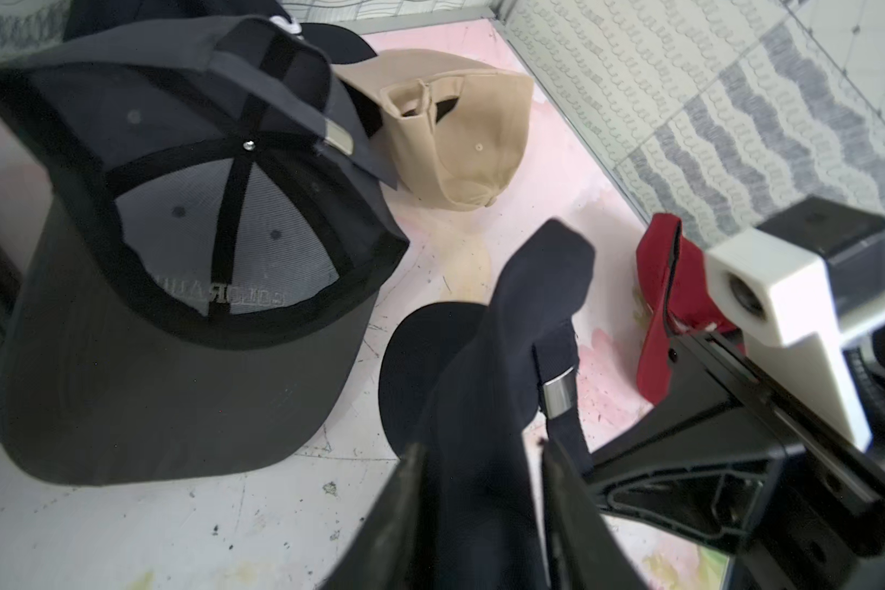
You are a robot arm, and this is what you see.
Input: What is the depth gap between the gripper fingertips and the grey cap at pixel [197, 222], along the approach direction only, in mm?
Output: 195 millimetres
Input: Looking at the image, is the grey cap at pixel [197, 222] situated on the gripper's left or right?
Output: Left
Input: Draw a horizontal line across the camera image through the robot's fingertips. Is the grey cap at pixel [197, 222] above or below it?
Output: Above
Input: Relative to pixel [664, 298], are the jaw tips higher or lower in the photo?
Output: Lower
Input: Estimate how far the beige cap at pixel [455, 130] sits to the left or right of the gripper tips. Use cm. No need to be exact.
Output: Left 3 centimetres
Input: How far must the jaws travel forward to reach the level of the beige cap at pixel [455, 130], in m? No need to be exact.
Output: 0.37 metres
